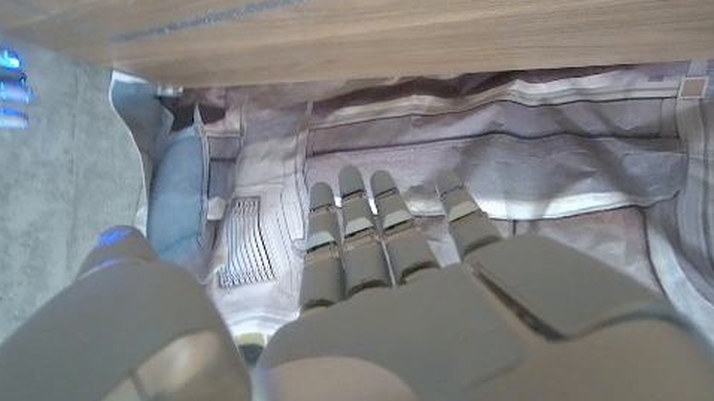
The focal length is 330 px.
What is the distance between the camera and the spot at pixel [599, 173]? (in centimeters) 46.8 centimeters
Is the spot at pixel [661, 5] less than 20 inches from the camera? yes
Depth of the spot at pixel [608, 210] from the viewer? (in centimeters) 45.9 centimeters
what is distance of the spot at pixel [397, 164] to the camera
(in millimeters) 578 millimeters
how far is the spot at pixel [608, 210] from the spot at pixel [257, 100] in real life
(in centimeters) 66.1 centimeters
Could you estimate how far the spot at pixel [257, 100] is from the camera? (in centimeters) 74.1 centimeters
